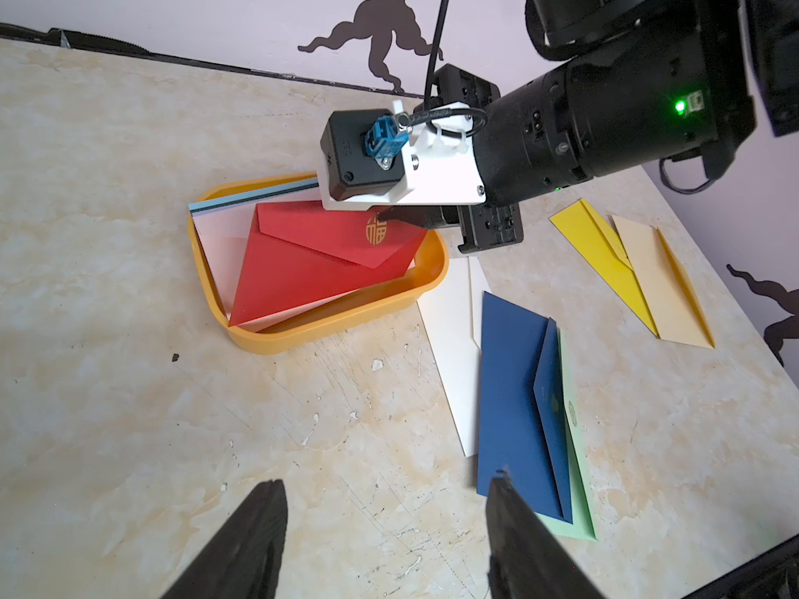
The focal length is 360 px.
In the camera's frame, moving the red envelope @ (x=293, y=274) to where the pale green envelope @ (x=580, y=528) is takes 274 mm right, 235 mm down and 44 mm forward.
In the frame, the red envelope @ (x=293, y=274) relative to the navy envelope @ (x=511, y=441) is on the left.
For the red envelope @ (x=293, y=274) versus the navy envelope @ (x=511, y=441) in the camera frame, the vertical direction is up.
